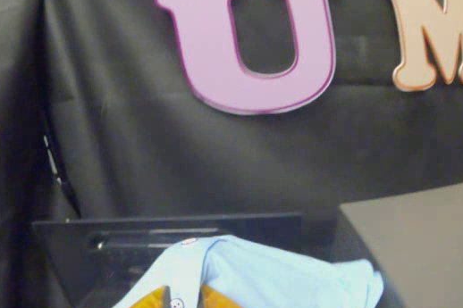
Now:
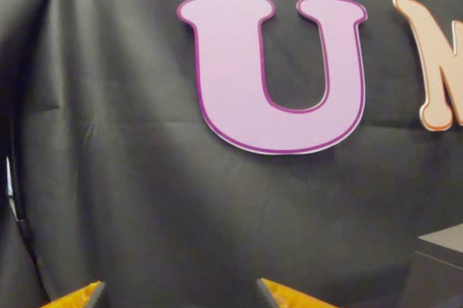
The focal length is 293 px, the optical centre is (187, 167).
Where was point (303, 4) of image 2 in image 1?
out of view
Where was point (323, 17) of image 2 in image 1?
out of view
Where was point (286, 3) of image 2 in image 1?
out of view
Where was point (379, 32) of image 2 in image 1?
out of view
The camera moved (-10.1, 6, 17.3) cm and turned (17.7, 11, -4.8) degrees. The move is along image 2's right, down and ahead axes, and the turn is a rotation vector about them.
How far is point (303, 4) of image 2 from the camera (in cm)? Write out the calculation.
In image 1: out of view, so can't triangulate
Estimated depth: about 38.9 cm
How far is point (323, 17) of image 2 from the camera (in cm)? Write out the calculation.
In image 1: out of view, so can't triangulate
Estimated depth: about 38.7 cm
